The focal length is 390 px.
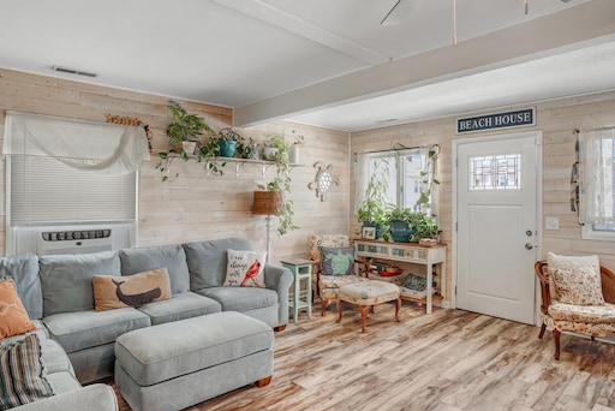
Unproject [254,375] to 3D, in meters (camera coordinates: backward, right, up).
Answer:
(-2.85, -0.38, -1.21)

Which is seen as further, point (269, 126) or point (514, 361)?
point (269, 126)

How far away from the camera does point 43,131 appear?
3.51 metres

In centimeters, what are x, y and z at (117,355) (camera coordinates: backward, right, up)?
(-272, -127, -100)

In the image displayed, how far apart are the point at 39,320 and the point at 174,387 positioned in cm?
136

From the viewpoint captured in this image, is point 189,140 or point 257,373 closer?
point 257,373

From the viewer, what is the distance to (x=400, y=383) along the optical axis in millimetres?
2976

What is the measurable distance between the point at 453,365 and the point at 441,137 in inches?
111

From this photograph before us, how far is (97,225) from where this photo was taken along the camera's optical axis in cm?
386

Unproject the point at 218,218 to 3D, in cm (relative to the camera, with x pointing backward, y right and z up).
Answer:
(-463, -103, -14)

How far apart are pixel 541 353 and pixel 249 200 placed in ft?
11.3

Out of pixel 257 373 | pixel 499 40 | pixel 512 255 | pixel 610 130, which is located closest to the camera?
pixel 499 40

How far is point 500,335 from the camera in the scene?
3937 mm

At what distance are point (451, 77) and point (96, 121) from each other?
10.4ft

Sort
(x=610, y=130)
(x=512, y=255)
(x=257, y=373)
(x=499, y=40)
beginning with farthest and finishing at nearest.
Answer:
(x=512, y=255) → (x=610, y=130) → (x=257, y=373) → (x=499, y=40)

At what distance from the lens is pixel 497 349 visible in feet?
11.8

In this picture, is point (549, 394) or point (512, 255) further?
point (512, 255)

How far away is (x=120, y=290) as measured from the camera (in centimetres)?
334

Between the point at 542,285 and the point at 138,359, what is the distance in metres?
3.48

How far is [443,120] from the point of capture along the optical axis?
4.91 metres

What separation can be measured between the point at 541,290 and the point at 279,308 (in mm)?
2651

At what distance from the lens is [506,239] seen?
14.4ft

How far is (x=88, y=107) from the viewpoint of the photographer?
376cm
